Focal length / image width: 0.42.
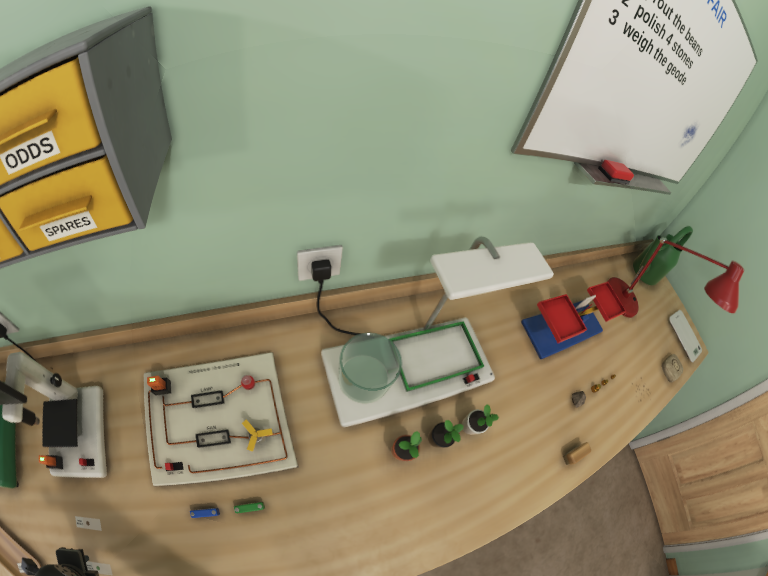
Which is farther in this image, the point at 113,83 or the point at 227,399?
the point at 227,399

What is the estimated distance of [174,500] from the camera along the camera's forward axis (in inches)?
16.79

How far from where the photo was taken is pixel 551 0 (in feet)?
0.885

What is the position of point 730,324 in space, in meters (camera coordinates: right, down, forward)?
(1.565, 0.165, 0.845)

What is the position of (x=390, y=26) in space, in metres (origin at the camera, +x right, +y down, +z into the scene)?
(0.007, -0.297, 0.283)

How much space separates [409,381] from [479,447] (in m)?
0.211

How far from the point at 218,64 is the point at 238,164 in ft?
0.467

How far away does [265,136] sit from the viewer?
358 millimetres

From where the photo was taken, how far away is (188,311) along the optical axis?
59.0 cm

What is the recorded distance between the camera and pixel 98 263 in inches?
15.57

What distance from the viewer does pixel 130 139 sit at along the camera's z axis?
187 millimetres

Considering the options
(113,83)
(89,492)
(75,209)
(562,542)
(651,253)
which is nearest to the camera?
(113,83)

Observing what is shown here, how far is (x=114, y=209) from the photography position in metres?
0.197

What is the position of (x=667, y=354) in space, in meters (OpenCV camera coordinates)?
(1.054, 0.247, 0.857)

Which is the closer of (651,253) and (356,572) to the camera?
(356,572)

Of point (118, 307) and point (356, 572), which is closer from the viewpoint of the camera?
point (356, 572)

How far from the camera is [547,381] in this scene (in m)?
0.722

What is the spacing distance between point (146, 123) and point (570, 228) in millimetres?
968

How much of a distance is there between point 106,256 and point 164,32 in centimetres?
36.9

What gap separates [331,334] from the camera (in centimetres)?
69.8

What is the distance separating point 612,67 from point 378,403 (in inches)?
30.20

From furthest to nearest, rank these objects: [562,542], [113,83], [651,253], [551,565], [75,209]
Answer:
[562,542] > [551,565] > [651,253] > [75,209] > [113,83]

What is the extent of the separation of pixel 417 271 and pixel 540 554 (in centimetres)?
147.7
